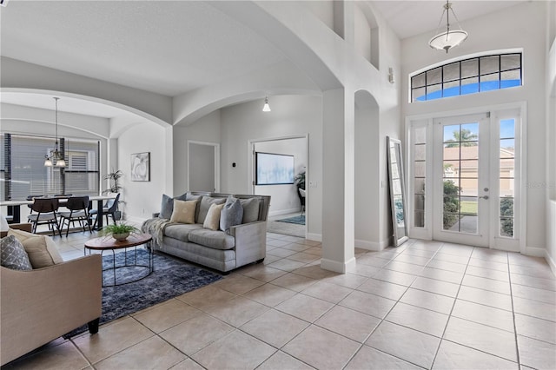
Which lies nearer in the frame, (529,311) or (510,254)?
(529,311)

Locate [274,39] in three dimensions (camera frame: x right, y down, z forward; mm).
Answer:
(-31, -1479, 2869)

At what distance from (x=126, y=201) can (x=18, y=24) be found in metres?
5.74

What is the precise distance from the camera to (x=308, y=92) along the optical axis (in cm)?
433

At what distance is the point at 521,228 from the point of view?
4453mm

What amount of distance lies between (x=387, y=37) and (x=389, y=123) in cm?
152

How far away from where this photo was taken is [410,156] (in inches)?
218

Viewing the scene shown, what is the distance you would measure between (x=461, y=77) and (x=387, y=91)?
4.72 ft

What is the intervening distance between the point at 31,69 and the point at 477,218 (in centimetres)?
762

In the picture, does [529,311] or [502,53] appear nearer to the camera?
[529,311]

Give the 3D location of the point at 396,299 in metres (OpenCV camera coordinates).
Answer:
(1.21, 1.16, 2.87)

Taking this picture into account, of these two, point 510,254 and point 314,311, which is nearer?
point 314,311

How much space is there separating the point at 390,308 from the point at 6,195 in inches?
348

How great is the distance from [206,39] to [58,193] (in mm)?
6867

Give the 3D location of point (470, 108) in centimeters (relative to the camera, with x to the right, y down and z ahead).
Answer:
(331, -132, 485)

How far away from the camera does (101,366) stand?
188 centimetres

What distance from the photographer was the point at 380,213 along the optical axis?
4660 mm

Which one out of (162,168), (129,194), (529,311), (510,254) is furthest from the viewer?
(129,194)

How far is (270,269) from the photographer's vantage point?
3783 millimetres

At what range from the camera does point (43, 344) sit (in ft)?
6.14

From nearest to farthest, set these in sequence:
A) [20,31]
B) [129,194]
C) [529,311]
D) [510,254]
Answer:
1. [529,311]
2. [20,31]
3. [510,254]
4. [129,194]

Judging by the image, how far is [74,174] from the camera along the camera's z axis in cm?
805

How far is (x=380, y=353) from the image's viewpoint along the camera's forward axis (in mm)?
2006
